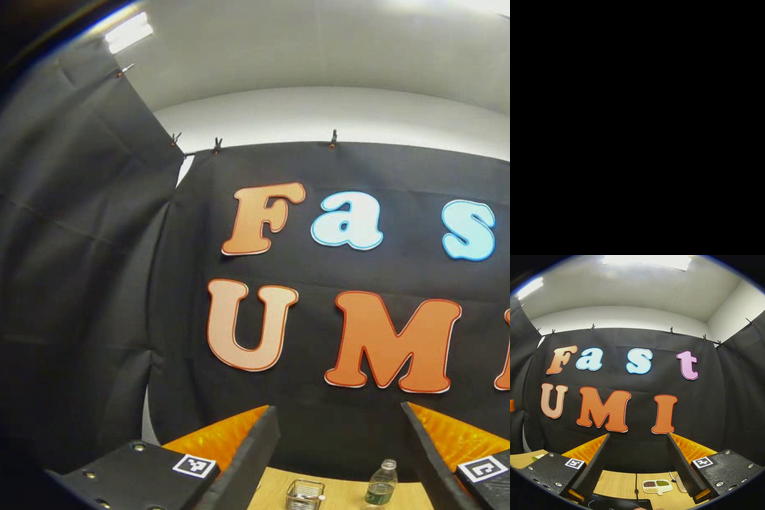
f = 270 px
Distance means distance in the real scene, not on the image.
Prompt: How much distance lies between the spot at pixel (160, 210) and the spot at pixel (428, 350), point to point? No need to be exact. Write numbers in words.
Response: Forty-three inches.

Prompt: How much more remote from the camera is the spot at pixel (160, 210) than the spot at pixel (303, 269)? No need to be exact. Write numbers in words.
Response: Twelve inches.

Prompt: Next: the spot at pixel (428, 350) or the spot at pixel (351, 240), which is closer to the camera?
Response: The spot at pixel (428, 350).

Prompt: How far do you reckon the spot at pixel (294, 121) is from the spot at pixel (432, 397)? No need to be exact. Write numbers in words.
Response: Sixty inches.

Prompt: Depth check: is the spot at pixel (432, 397) in front of the spot at pixel (294, 121) from the camera's point of view? Return a boolean.
Response: True

Prompt: Range to the spot at pixel (163, 212)? No need to be exact. Write numbers in words.
Response: Forty-two inches.

